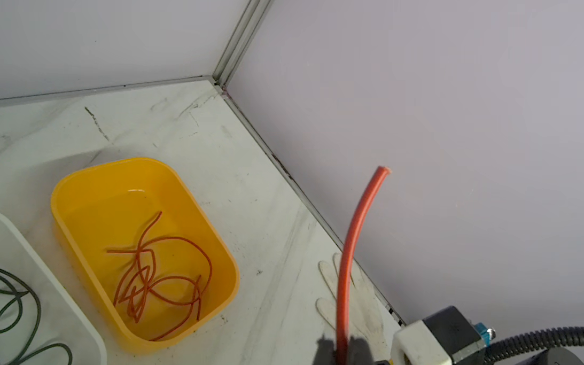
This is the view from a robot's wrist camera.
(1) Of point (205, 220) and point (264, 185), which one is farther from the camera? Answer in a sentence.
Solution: I think point (264, 185).
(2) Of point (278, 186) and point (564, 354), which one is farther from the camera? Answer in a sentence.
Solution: I think point (278, 186).
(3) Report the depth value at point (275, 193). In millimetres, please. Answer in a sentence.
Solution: The camera is 768 mm from point (275, 193).
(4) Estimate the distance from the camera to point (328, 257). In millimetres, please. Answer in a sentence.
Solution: The camera is 747 mm from point (328, 257).
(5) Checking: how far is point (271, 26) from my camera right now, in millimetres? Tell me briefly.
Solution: Roughly 797 mm from the viewpoint.
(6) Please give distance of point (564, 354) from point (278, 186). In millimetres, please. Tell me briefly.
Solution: roughly 597 mm
